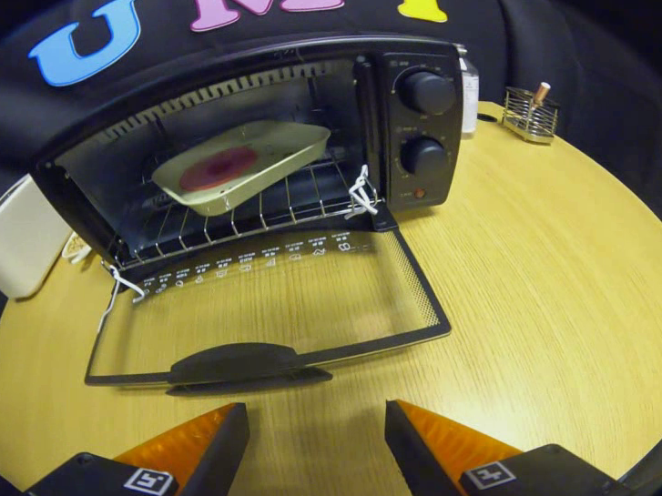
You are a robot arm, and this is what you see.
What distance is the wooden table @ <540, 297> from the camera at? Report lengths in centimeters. approx. 19.6 centimeters
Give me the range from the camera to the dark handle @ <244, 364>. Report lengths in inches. approx. 6.1 inches
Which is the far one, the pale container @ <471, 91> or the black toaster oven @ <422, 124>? the pale container
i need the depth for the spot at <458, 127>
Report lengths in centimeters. approx. 21.0 centimeters
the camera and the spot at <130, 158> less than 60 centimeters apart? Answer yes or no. yes
